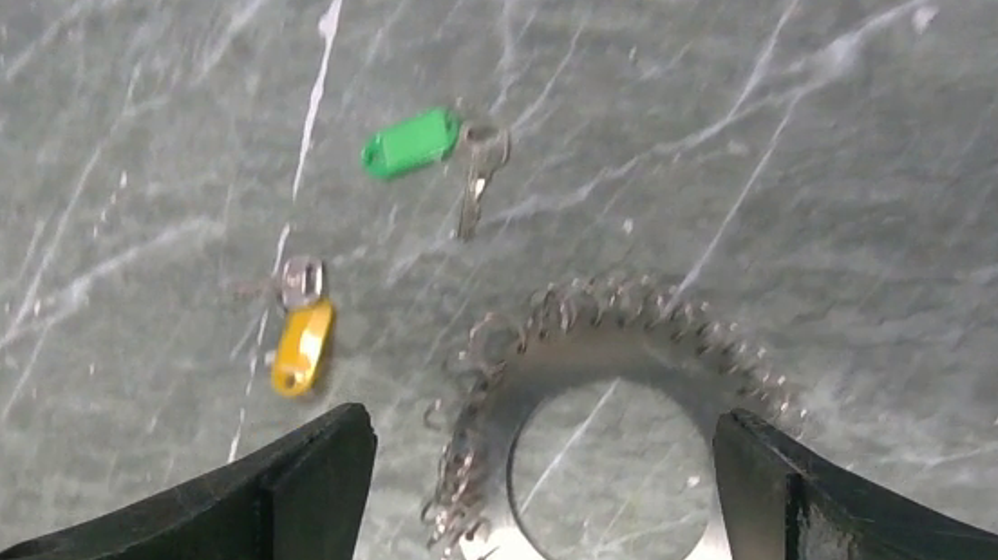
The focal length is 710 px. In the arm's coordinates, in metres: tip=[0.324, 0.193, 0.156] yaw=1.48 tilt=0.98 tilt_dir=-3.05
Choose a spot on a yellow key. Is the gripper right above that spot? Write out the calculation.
Yellow key: at (306, 336)
Spot straight below the gripper: (654, 399)
Error right in the image ≈ -0.158 m
Error up in the image ≈ 0.027 m
Image right, in the arm's axes = (cos(yaw), sin(yaw)) = (cos(1.48), sin(1.48)) = (0.091, 0.996)
Image up, in the arm's axes = (-sin(yaw), cos(yaw)) = (-0.996, 0.091)
Move = error right × image right + error up × image up = -0.158 × (0.091, 0.996) + 0.027 × (-0.996, 0.091) = (-0.041, -0.155) m
Target = tip + move = (0.324, 0.193) + (-0.041, -0.155) = (0.283, 0.038) m
Distance to move = √((-0.041)² + (-0.155)²) = 0.160 m
Lined up (within 0.02 m)? 0.160 ≥ 0.02, so no
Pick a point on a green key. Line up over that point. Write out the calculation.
Green key: at (422, 140)
Spot straight below the gripper: (654, 399)
Error right in the image ≈ -0.104 m
Error up in the image ≈ 0.115 m
Image right, in the arm's axes = (cos(yaw), sin(yaw)) = (cos(1.48), sin(1.48)) = (0.091, 0.996)
Image up, in the arm's axes = (-sin(yaw), cos(yaw)) = (-0.996, 0.091)
Move = error right × image right + error up × image up = -0.104 × (0.091, 0.996) + 0.115 × (-0.996, 0.091) = (-0.124, -0.093) m
Target = tip + move = (0.324, 0.193) + (-0.124, -0.093) = (0.200, 0.100) m
Distance to move = √((-0.124)² + (-0.093)²) = 0.155 m
Lined up to begin with (within 0.02 m)? 0.155 ≥ 0.02, so no
